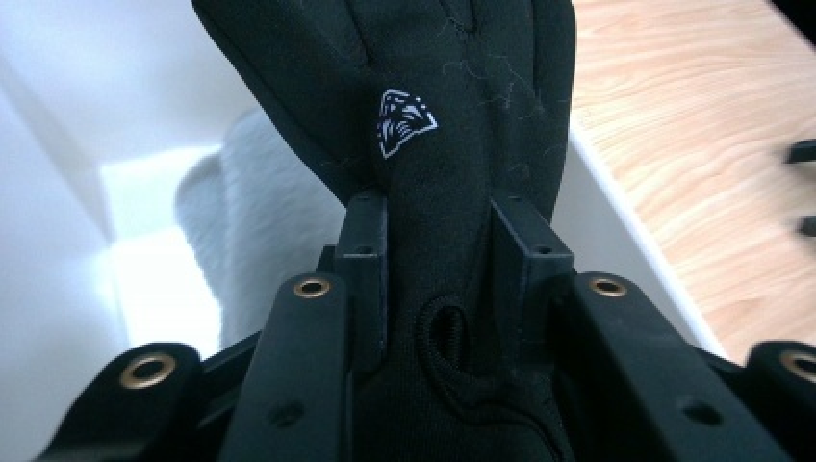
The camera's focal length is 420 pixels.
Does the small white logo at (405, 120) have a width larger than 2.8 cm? no
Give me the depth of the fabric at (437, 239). 9 cm
